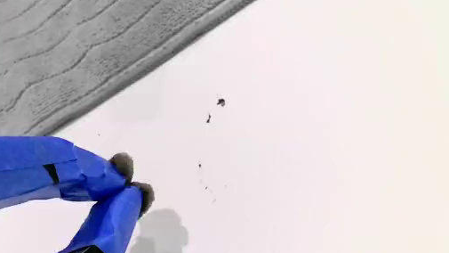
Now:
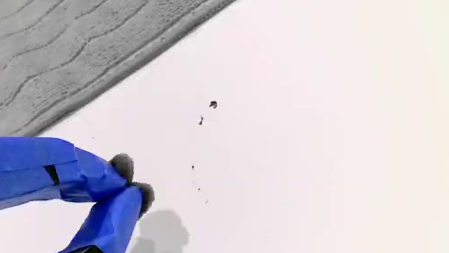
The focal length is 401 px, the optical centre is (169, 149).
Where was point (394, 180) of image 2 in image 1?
[399, 193]
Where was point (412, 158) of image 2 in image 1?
[419, 171]
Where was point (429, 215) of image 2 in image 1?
[435, 230]
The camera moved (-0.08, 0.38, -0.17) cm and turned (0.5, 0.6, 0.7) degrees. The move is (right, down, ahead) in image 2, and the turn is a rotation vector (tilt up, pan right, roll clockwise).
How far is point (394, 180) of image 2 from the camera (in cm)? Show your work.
Same point in image 1: (399, 193)
Lens distortion: small
Corrected for the turn = (399, 193) rotated by (-0.5, -0.6, -0.7) degrees = (394, 193)
Parallax in y = 193 - 180 = 13 px
Pixels from centre = 193 - 149 = 44 px
Depth = (focal length × move down - pixels from centre × move ahead) / parallax = (401 × 0.38 - 44 × (-0.17)) / 13 = (152.38 - (-7.48)) / 13 = 159.86 / 13 = 12.3 cm
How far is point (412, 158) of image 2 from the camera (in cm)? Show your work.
Same point in image 1: (419, 171)
Lens distortion: small
Corrected for the turn = (419, 171) rotated by (-0.5, -0.6, -0.7) degrees = (414, 171)
Parallax in y = 171 - 158 = 13 px
Pixels from centre = 171 - 149 = 22 px
Depth = (focal length × move down - pixels from centre × move ahead) / parallax = (401 × 0.38 - 22 × (-0.17)) / 13 = (152.38 - (-3.74)) / 13 = 156.12 / 13 = 12.0 cm
